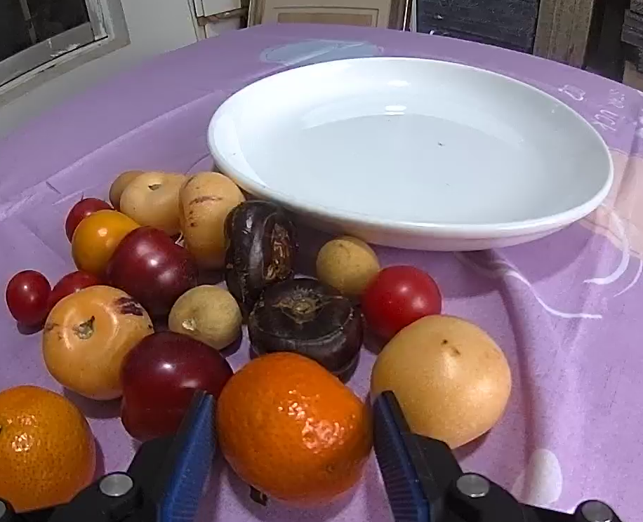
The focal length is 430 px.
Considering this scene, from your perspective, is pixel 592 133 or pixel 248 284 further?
pixel 592 133

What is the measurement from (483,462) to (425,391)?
1.53 inches

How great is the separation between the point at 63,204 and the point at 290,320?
0.759ft

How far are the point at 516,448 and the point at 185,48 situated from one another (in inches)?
29.24

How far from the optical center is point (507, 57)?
1.690ft

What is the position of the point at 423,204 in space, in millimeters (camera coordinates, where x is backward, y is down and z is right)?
(-228, -31, 55)

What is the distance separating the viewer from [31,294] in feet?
0.58

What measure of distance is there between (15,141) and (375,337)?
509mm

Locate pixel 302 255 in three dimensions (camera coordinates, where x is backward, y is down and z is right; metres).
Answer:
(-0.202, -0.003, -0.009)

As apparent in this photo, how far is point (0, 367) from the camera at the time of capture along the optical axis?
0.552ft

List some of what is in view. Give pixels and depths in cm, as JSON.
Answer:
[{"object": "mandarin", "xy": [296, 429], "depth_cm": 10.0}, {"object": "plate", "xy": [229, 145], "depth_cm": 24.7}]

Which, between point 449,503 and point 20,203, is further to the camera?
point 20,203

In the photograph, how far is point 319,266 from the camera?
0.18 m

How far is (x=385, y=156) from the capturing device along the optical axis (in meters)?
0.27

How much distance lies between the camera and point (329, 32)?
639 millimetres

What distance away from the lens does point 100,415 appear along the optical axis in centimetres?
15.0

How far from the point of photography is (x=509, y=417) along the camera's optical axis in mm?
140

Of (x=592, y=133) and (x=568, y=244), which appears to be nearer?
(x=568, y=244)
